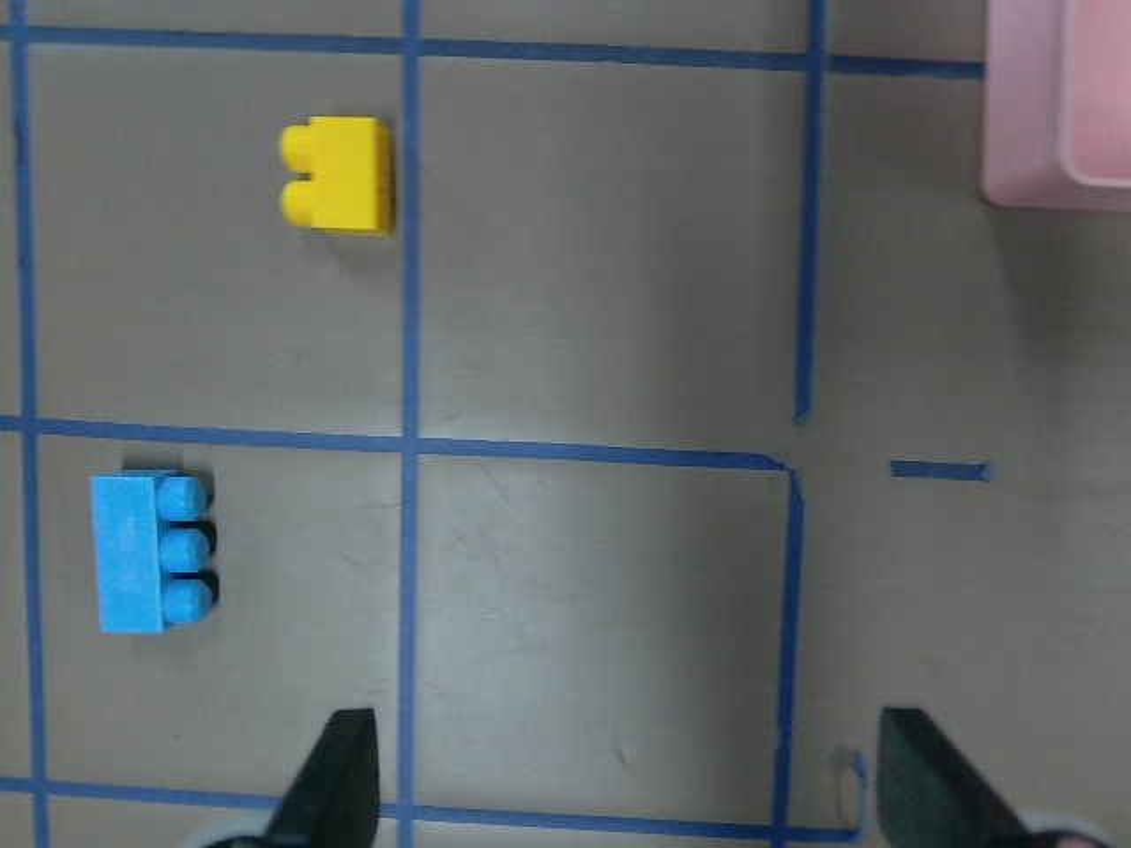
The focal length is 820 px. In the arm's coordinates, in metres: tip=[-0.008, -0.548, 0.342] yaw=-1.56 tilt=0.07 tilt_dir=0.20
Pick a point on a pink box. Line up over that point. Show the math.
Pink box: at (1057, 62)
Where the gripper would land: (603, 495)
Error right in the image: about 0.224 m
Error up in the image: about 0.221 m
Image right, in the arm's axes = (cos(yaw), sin(yaw)) = (cos(-1.56), sin(-1.56)) = (0.011, -1.000)
Image up, in the arm's axes = (-sin(yaw), cos(yaw)) = (1.000, 0.011)
Move = error right * image right + error up * image up = 0.224 * (0.011, -1.000) + 0.221 * (1.000, 0.011) = (0.223, -0.222) m
Goal = tip + move = (-0.008, -0.548) + (0.223, -0.222) = (0.215, -0.770) m
Length of the move = sqrt(0.223^2 + (-0.222)^2) = 0.315 m
Lined up before moving (within 0.02 m)? 0.315 >= 0.02, so no
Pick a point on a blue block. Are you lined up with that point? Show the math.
Blue block: at (138, 507)
Where the gripper would land: (603, 495)
Error right in the image: about -0.276 m
Error up in the image: about 0.002 m
Image right, in the arm's axes = (cos(yaw), sin(yaw)) = (cos(-1.56), sin(-1.56)) = (0.011, -1.000)
Image up, in the arm's axes = (-sin(yaw), cos(yaw)) = (1.000, 0.011)
Move = error right * image right + error up * image up = -0.276 * (0.011, -1.000) + 0.002 * (1.000, 0.011) = (-0.001, 0.276) m
Goal = tip + move = (-0.008, -0.548) + (-0.001, 0.276) = (-0.009, -0.272) m
Length of the move = sqrt((-0.001)^2 + 0.276^2) = 0.276 m
Lined up (within 0.02 m)? 0.276 >= 0.02, so no
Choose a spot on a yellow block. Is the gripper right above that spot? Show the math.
Yellow block: at (343, 154)
Where the gripper would land: (603, 495)
Error right in the image: about -0.144 m
Error up in the image: about 0.204 m
Image right, in the arm's axes = (cos(yaw), sin(yaw)) = (cos(-1.56), sin(-1.56)) = (0.011, -1.000)
Image up, in the arm's axes = (-sin(yaw), cos(yaw)) = (1.000, 0.011)
Move = error right * image right + error up * image up = -0.144 * (0.011, -1.000) + 0.204 * (1.000, 0.011) = (0.202, 0.146) m
Goal = tip + move = (-0.008, -0.548) + (0.202, 0.146) = (0.194, -0.402) m
Length of the move = sqrt(0.202^2 + 0.146^2) = 0.249 m
Lined up (within 0.02 m)? 0.249 >= 0.02, so no
